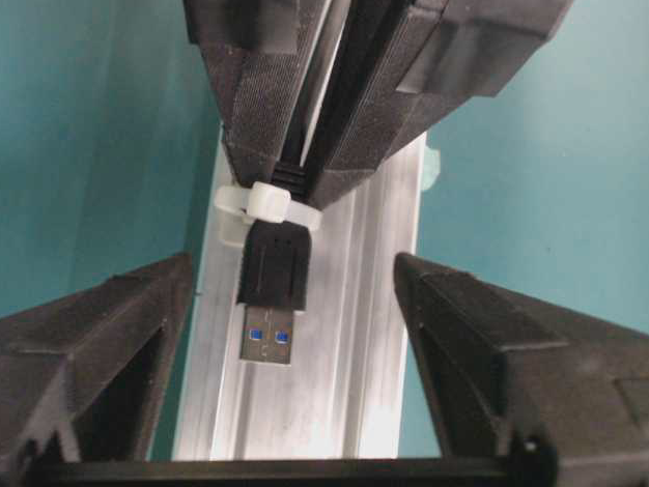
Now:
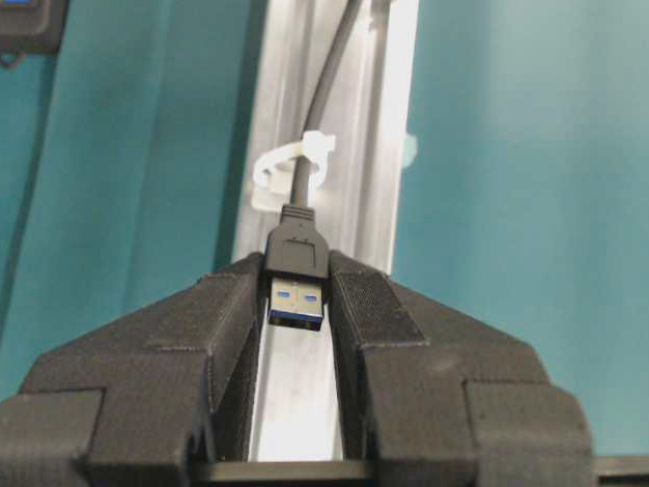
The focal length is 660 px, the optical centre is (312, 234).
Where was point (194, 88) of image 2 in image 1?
[150, 89]
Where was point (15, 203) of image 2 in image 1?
out of view
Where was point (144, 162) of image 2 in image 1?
[84, 184]
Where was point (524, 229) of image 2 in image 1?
[578, 270]
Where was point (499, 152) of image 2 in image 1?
[544, 170]
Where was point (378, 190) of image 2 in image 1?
[391, 222]
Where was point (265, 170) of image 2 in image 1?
[234, 201]
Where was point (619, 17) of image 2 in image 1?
out of view
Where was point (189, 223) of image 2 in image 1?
[141, 265]
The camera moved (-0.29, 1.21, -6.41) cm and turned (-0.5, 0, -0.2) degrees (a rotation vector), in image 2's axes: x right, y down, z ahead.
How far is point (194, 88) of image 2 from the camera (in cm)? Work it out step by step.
Same point in image 1: (150, 89)
Lens distortion: small
Without the rotation = (150, 89) rotated by (0.5, 0, 0.2) degrees = (150, 82)
Disparity in x = 150 - 194 = -44 px
Pixels from centre = 150 - 312 = -162 px
Depth = (focal length · move right - pixels from centre · move ahead) / disparity = (660 · (-0.29) - (-162) · (-6.41)) / (-44) = (-191.4 - 1038.42) / (-44) = -1229.82 / (-44) = 28.0 cm
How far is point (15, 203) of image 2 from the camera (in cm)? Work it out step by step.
Same point in image 1: out of view, so can't triangulate
Estimated depth ≈ 27.3 cm
